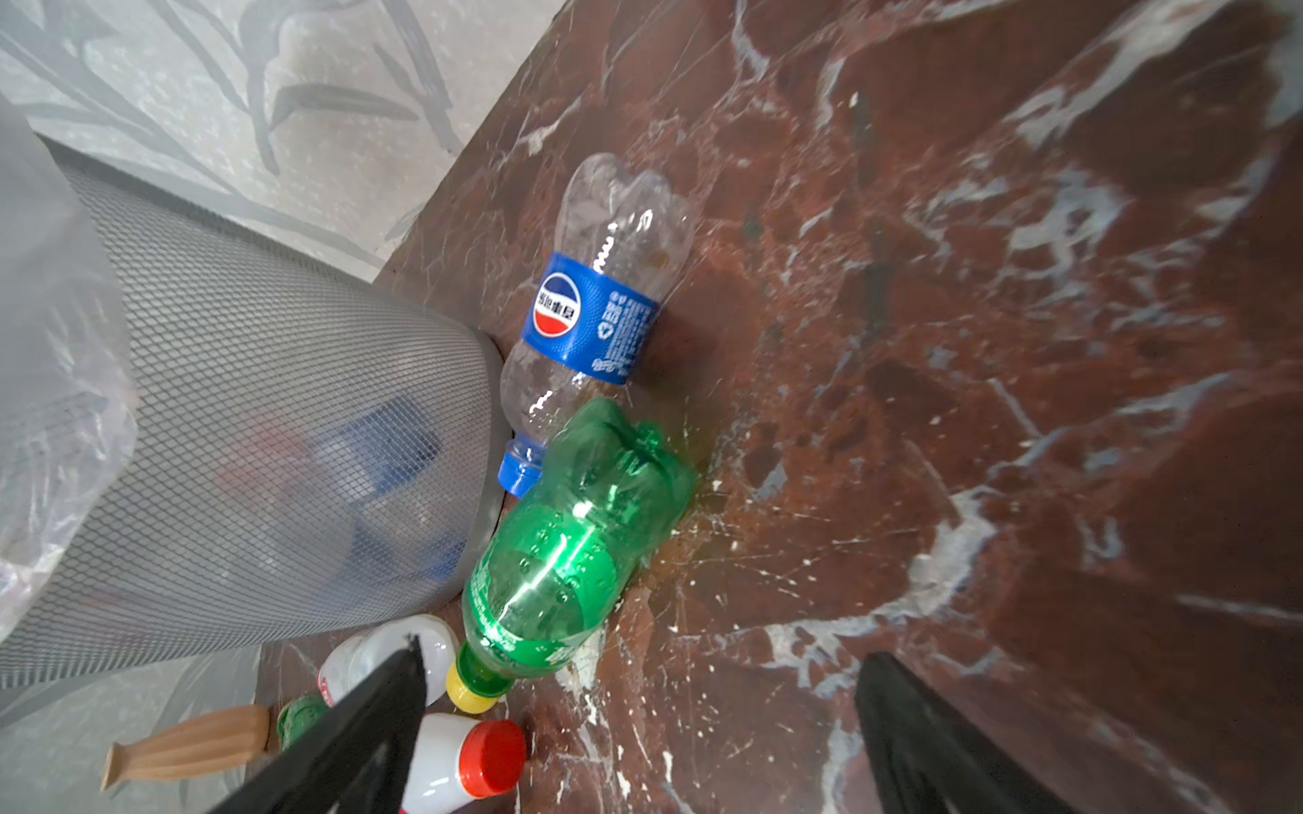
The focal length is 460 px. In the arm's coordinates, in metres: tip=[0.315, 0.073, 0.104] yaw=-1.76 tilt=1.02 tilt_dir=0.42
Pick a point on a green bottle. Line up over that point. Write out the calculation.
Green bottle: pixel (564, 550)
Spot straight below the gripper: (813, 626)
Gap right in the picture ≈ -0.075 m
Gap up in the picture ≈ 0.025 m
Picture right, in the arm's axes = (cos(yaw), sin(yaw)) = (cos(-1.76), sin(-1.76)) = (-0.188, -0.982)
Picture up, in the arm's axes = (-sin(yaw), cos(yaw)) = (0.982, -0.188)
Move = gap right × picture right + gap up × picture up = -0.075 × (-0.188, -0.982) + 0.025 × (0.982, -0.188) = (0.039, 0.069) m
New position = tip + move = (0.315, 0.073) + (0.039, 0.069) = (0.354, 0.142) m
Length of the move = √(0.039² + 0.069²) = 0.079 m
Lined up before moving (within 0.02 m)? 0.079 ≥ 0.02, so no
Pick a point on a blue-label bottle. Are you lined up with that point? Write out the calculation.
Blue-label bottle: pixel (599, 311)
Spot straight below the gripper: (813, 626)
Gap right in the picture ≈ -0.061 m
Gap up in the picture ≈ 0.120 m
Picture right, in the arm's axes = (cos(yaw), sin(yaw)) = (cos(-1.76), sin(-1.76)) = (-0.188, -0.982)
Picture up, in the arm's axes = (-sin(yaw), cos(yaw)) = (0.982, -0.188)
Move = gap right × picture right + gap up × picture up = -0.061 × (-0.188, -0.982) + 0.120 × (0.982, -0.188) = (0.129, 0.037) m
New position = tip + move = (0.315, 0.073) + (0.129, 0.037) = (0.444, 0.110) m
Length of the move = √(0.129² + 0.037²) = 0.134 m
Lined up (within 0.02 m)? 0.134 ≥ 0.02, so no
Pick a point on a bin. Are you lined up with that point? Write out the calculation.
Bin: pixel (282, 394)
Spot straight below the gripper: (813, 626)
Gap right in the picture ≈ -0.190 m
Gap up in the picture ≈ 0.094 m
Picture right, in the arm's axes = (cos(yaw), sin(yaw)) = (cos(-1.76), sin(-1.76)) = (-0.188, -0.982)
Picture up, in the arm's axes = (-sin(yaw), cos(yaw)) = (0.982, -0.188)
Move = gap right × picture right + gap up × picture up = -0.190 × (-0.188, -0.982) + 0.094 × (0.982, -0.188) = (0.128, 0.169) m
New position = tip + move = (0.315, 0.073) + (0.128, 0.169) = (0.443, 0.242) m
Length of the move = √(0.128² + 0.169²) = 0.212 m
Lined up (within 0.02 m)? 0.212 ≥ 0.02, so no
